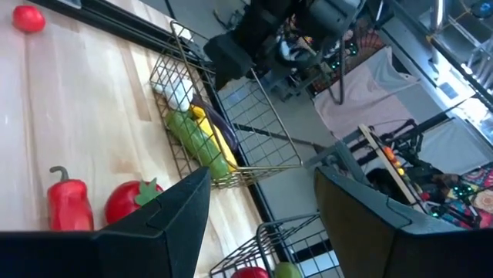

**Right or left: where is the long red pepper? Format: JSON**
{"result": "left"}

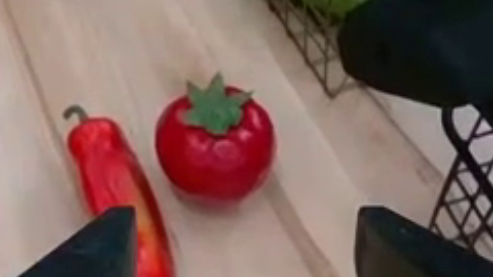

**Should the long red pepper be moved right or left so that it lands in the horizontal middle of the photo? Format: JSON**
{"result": "right"}

